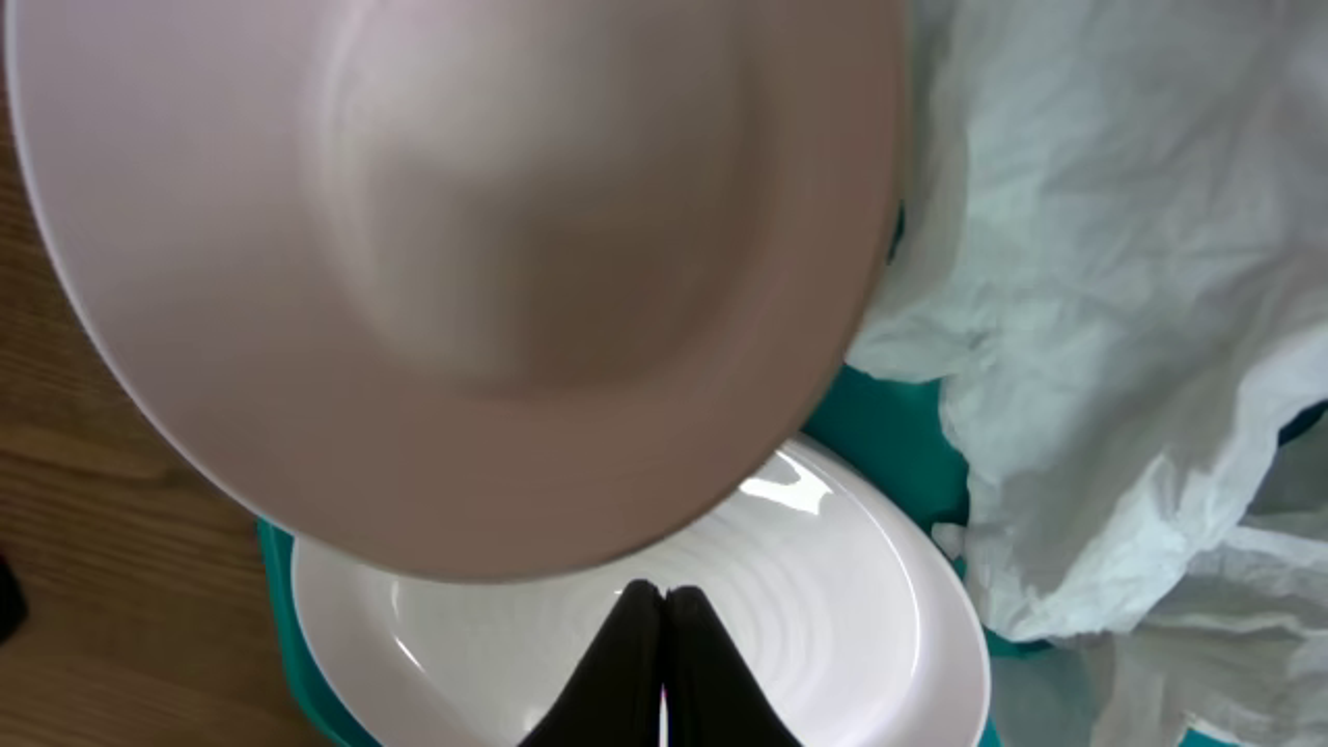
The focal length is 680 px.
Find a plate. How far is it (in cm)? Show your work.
Pixel: (833, 621)
Endpoints: (293, 592), (963, 592)
Span in the image = 963 - 293 = 670 px
Real span ≈ 17.2 cm
Distance = focal length * real span / span in the image = 680 * 17.2 / 670 = 17.5 cm
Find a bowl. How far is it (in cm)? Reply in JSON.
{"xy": [459, 270], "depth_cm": 13.8}
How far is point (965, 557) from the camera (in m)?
0.15
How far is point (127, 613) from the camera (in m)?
0.25
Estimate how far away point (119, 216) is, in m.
0.11
